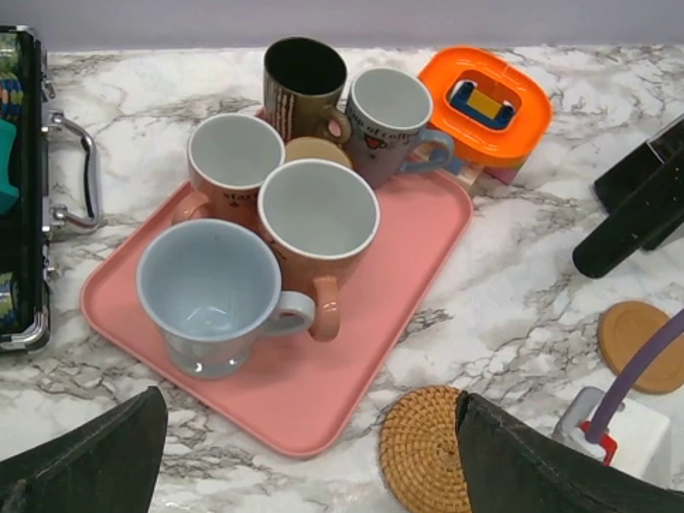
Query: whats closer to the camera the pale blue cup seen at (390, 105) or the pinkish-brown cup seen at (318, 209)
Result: pinkish-brown cup
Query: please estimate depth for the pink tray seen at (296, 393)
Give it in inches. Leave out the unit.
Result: 16.4
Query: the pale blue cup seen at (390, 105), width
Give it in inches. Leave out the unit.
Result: 3.1
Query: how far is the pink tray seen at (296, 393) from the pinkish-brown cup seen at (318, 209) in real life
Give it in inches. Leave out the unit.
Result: 5.4
